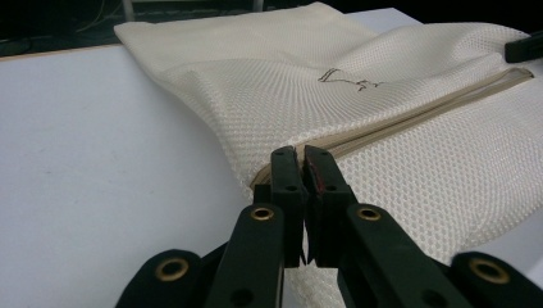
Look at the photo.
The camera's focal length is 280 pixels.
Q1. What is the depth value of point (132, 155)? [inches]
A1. 9.4 in

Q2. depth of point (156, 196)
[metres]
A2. 0.216 m

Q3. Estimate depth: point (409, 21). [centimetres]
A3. 55.4 cm

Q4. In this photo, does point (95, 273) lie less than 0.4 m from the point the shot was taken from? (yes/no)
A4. Yes

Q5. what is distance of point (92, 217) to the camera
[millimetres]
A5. 198 mm

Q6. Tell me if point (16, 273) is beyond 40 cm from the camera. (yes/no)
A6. No

